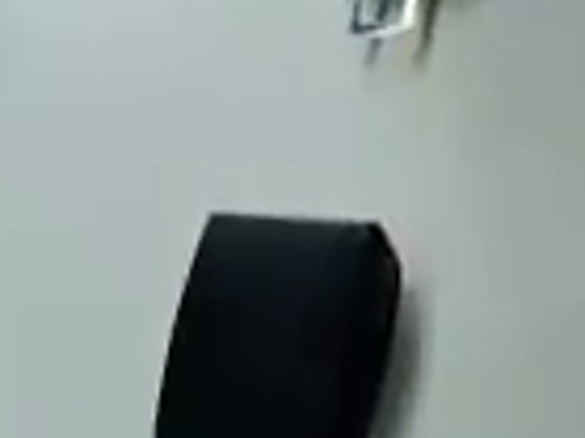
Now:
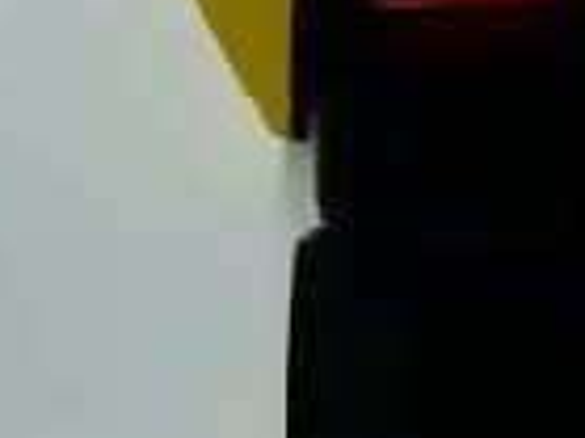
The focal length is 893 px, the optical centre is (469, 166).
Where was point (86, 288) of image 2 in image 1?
[139, 217]
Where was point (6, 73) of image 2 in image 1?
[115, 99]
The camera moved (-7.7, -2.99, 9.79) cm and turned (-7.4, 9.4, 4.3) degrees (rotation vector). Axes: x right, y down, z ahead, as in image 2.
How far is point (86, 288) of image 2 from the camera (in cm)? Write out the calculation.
Match in image 1: (139, 217)
Lens distortion: too large to triangulate
Estimated depth ≈ 14.9 cm
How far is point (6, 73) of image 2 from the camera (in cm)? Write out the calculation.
Match in image 1: (115, 99)
Lens distortion: too large to triangulate
Estimated depth ≈ 17.5 cm
